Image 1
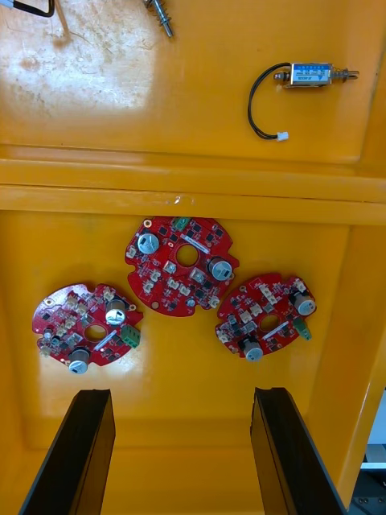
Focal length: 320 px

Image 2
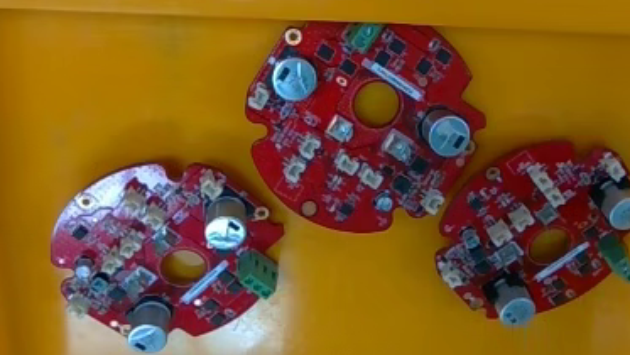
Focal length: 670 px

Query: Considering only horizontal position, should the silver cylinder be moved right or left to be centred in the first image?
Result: right
